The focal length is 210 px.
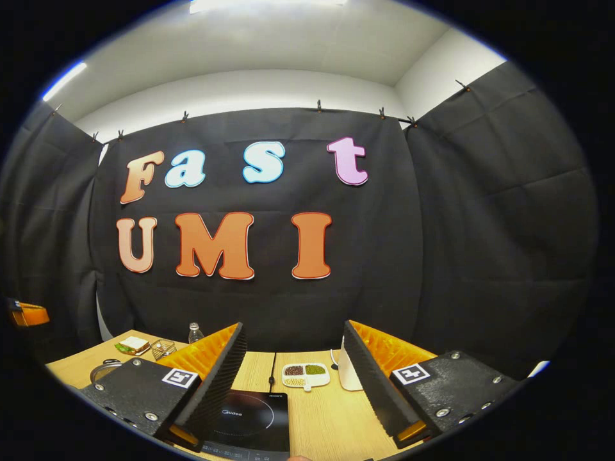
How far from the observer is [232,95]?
962 mm

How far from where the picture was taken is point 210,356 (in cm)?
8.5

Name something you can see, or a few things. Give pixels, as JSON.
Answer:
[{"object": "induction cooktop", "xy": [252, 419]}]

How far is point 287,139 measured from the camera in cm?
87.7

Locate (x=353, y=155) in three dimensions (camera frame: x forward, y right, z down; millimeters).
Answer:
(899, 223, -401)

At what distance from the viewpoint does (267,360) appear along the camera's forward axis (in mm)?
622

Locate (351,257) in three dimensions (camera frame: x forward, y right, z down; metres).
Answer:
(0.835, 0.184, 0.128)

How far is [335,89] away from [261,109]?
0.586 meters

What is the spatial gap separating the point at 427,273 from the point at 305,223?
62.0 cm

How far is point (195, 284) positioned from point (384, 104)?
163.4cm

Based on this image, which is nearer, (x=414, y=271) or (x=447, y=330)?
(x=447, y=330)

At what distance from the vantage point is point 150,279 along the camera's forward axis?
2.337 ft

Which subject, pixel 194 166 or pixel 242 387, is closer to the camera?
pixel 242 387

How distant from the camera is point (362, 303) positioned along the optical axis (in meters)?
0.817

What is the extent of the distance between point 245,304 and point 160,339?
0.403 meters

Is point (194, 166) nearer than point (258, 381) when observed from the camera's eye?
No

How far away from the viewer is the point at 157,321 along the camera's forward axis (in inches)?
27.17

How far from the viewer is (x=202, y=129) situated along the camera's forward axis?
0.836m
